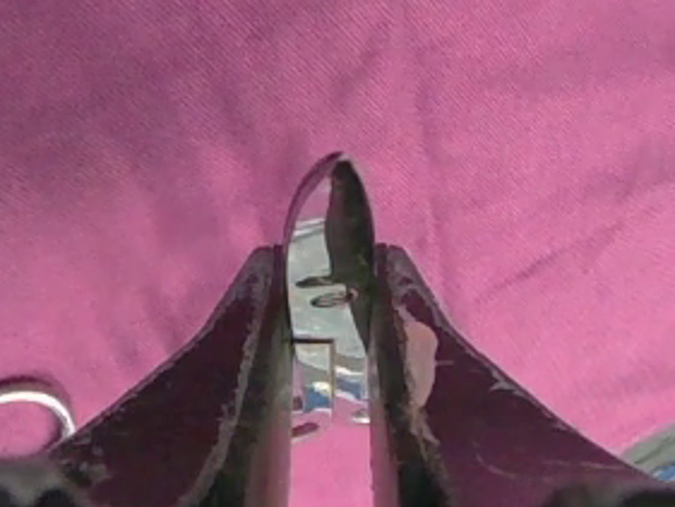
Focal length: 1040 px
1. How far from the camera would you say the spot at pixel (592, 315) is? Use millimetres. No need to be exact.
around 256 mm
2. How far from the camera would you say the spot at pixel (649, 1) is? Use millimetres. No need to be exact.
around 190 mm
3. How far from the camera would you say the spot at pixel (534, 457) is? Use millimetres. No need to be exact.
around 78 mm
